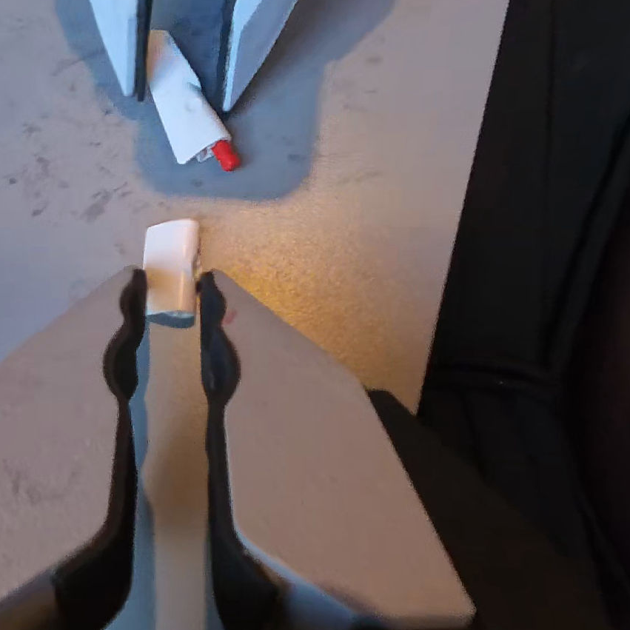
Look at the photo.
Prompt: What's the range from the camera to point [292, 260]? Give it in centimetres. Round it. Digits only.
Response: 16

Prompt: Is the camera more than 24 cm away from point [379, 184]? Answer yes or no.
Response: no

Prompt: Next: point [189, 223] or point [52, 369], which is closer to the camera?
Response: point [52, 369]

